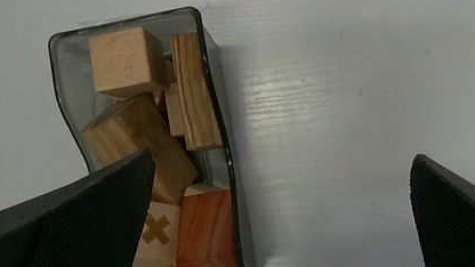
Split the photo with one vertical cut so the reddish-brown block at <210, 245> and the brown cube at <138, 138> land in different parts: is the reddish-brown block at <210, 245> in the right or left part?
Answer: right
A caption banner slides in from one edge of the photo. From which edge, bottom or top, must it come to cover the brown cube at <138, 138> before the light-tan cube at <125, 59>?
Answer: bottom
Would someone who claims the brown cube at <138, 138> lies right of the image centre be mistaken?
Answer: yes
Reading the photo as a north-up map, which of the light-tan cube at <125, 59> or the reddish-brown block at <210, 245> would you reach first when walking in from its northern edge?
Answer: the light-tan cube
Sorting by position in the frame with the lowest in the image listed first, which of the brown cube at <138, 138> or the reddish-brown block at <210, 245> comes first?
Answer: the reddish-brown block
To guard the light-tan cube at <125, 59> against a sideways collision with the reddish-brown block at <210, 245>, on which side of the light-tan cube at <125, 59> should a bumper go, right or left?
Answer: right
